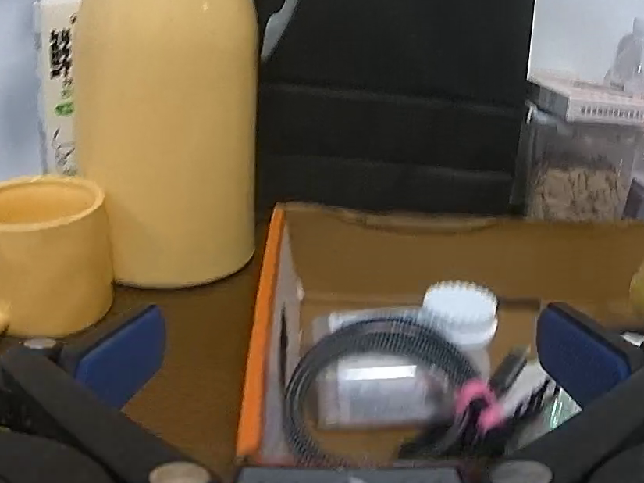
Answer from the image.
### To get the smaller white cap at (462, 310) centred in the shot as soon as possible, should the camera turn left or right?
Right

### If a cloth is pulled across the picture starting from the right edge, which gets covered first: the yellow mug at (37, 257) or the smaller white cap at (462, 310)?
The smaller white cap

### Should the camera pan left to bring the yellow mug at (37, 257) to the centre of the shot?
Yes

